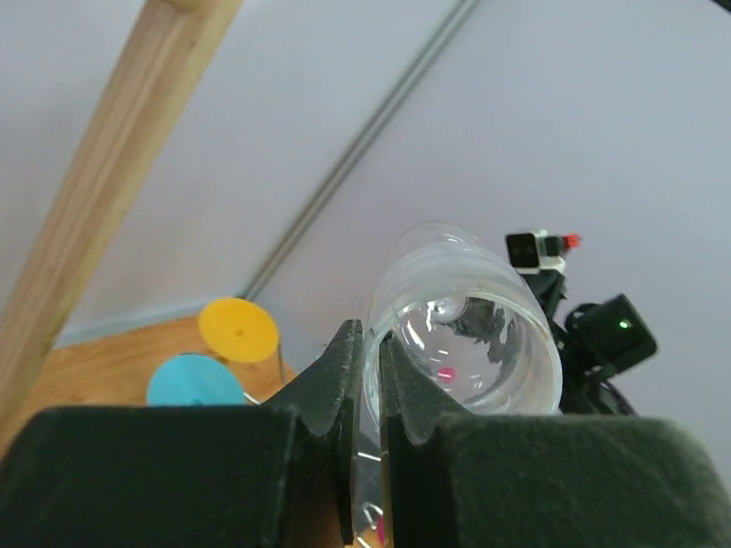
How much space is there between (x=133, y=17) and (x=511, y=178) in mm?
587

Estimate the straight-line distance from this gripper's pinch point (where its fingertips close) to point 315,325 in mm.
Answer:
840

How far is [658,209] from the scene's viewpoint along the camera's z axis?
678mm

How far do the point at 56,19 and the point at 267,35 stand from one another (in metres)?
0.235

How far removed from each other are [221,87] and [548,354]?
546mm

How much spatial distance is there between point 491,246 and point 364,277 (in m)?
0.262

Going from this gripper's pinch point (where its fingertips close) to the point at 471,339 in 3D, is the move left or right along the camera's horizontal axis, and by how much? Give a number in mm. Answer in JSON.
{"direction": "right", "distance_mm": 38}

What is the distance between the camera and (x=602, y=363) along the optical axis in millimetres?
442

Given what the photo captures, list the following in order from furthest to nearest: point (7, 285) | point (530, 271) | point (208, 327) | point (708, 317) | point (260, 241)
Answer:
point (260, 241) → point (708, 317) → point (7, 285) → point (530, 271) → point (208, 327)

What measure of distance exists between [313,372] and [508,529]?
0.239 ft

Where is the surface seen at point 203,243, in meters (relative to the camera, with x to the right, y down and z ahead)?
(-0.295, -0.060, 0.779)

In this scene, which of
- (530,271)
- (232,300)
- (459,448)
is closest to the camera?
(459,448)

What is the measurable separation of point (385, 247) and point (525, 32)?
44.2 cm

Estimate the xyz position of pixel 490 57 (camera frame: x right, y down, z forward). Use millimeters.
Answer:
(203, -379, 760)

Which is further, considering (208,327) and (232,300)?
(232,300)

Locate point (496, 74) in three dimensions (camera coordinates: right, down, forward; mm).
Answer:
(212, -348, 759)

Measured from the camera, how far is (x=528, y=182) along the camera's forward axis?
0.754 meters

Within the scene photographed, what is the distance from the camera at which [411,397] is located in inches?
3.34

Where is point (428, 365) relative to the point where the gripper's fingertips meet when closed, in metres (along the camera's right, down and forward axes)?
(0.021, 0.013, 0.013)

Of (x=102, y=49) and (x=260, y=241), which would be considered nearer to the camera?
(x=102, y=49)

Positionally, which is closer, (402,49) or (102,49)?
(102,49)

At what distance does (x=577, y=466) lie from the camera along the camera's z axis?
1.26 inches

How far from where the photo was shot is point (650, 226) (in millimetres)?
685

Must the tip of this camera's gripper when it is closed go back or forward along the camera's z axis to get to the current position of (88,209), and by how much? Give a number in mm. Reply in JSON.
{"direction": "forward", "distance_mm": 153}

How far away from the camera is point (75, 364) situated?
0.644m

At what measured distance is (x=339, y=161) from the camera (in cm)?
89.6

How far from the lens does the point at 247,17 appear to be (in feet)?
1.662
